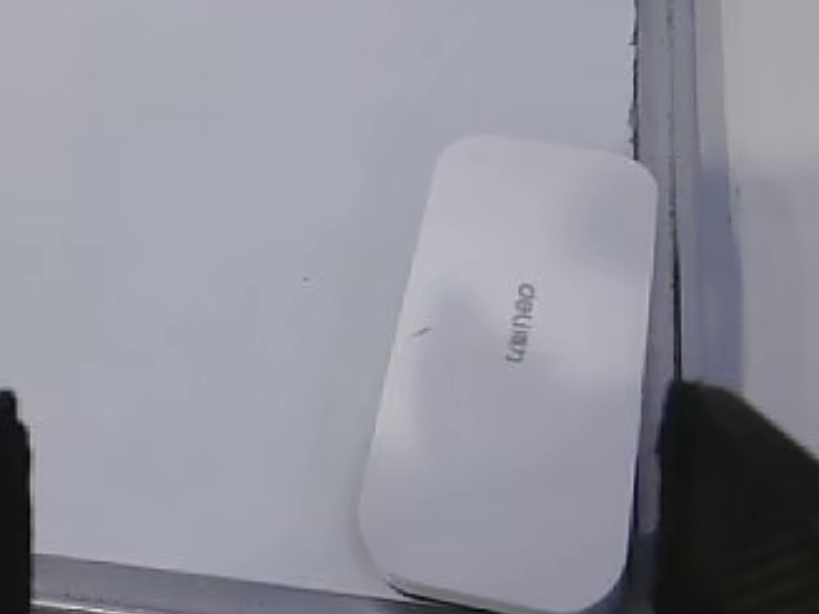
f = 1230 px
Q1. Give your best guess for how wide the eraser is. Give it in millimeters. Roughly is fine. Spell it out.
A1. sixty-three millimetres

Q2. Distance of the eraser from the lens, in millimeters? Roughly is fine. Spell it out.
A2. three hundred five millimetres

